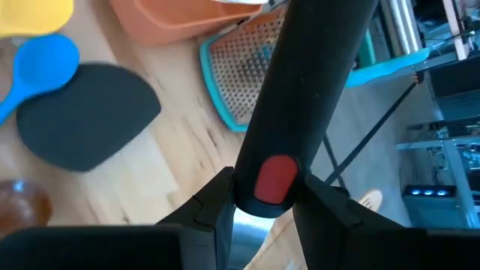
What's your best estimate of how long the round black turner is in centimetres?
About 12.6 centimetres, I think.
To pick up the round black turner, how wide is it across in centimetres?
Roughly 8.9 centimetres.
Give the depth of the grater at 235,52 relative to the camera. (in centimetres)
31.9 centimetres, roughly.
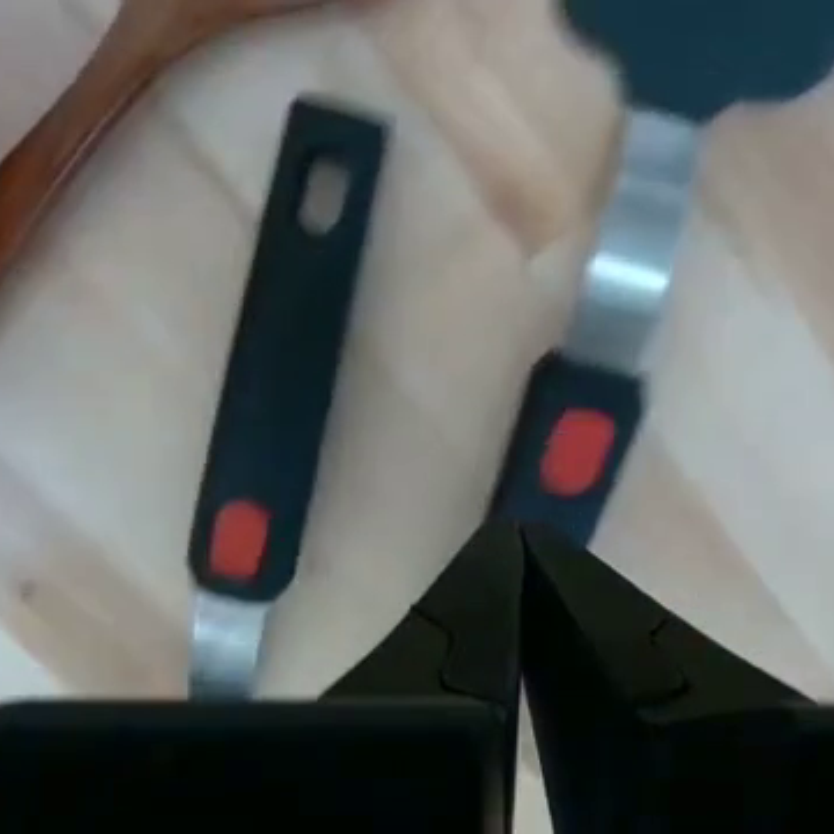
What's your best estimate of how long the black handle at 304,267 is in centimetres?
About 11.3 centimetres, I think.
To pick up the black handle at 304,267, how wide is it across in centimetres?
Roughly 2.3 centimetres.
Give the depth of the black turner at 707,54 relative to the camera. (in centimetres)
15.8 centimetres, roughly.
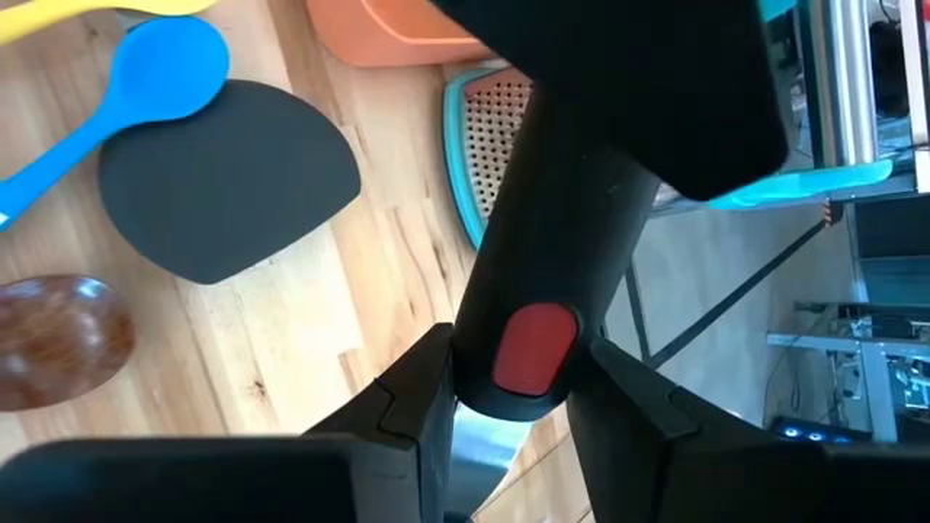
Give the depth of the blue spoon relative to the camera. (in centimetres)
24.3 centimetres, roughly.
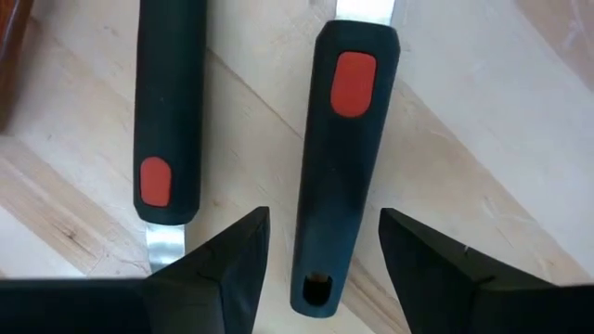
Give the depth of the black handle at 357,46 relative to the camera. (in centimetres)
9.0 centimetres, roughly.
